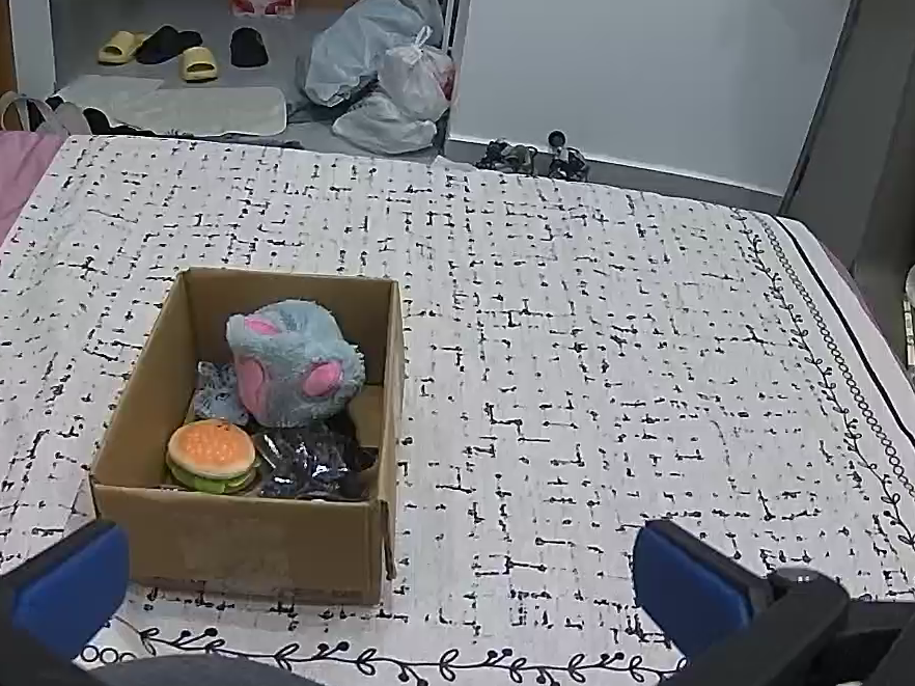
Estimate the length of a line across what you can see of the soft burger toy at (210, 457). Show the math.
Actual size ~ 5.9 cm
Endpoints: (165, 457), (257, 457)
Size in the image = 257 - 165 = 92 px
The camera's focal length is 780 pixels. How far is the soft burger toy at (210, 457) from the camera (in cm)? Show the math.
Depth = focal length * actual size / size in the image = 780 * 5.9 / 92 = 50.0 cm
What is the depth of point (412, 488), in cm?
49.4
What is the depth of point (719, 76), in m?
1.64
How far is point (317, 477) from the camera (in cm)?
44.1
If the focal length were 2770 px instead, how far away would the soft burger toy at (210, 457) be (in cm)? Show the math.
Depth = focal length * actual size / size in the image = 2770 * 5.9 / 92 = 177.6 cm
